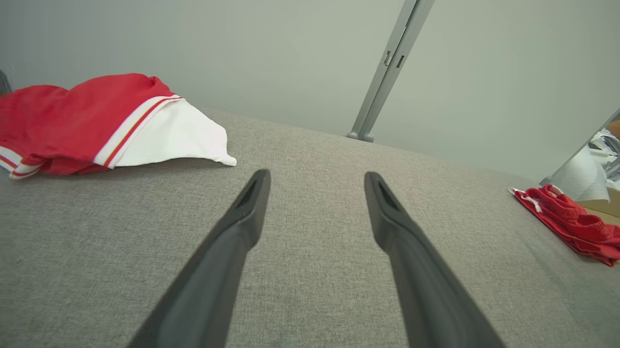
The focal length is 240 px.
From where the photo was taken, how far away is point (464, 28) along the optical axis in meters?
0.622

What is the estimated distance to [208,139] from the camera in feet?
0.888

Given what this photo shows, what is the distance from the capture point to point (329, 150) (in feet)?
1.214

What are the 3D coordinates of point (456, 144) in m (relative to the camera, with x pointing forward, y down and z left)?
(0.867, -0.084, -0.548)

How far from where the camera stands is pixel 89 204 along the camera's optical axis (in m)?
0.192

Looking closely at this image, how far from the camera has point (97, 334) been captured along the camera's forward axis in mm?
133

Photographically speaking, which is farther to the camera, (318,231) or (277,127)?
(277,127)

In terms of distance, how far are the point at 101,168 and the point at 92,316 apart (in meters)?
0.135

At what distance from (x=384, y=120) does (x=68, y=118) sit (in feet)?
2.449

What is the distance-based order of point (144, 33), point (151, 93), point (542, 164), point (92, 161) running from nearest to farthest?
1. point (92, 161)
2. point (151, 93)
3. point (144, 33)
4. point (542, 164)

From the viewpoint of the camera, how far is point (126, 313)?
0.145 metres

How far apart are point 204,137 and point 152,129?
0.052 metres

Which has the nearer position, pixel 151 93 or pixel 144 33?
pixel 151 93

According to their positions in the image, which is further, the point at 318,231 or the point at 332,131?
the point at 332,131

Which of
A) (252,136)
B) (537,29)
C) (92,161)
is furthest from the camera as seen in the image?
(537,29)

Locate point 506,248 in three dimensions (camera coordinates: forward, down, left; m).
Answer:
(0.292, 0.105, -0.254)

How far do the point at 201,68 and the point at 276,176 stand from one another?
16.17 inches

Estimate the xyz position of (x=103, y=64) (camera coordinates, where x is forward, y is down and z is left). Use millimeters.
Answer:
(538, -249, 494)

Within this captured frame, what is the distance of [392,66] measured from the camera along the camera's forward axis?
0.658m

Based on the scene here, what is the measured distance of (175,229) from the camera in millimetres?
196

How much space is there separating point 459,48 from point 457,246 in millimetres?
635

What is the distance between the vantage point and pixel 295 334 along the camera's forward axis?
0.162 m

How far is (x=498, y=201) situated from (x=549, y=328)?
0.215 m
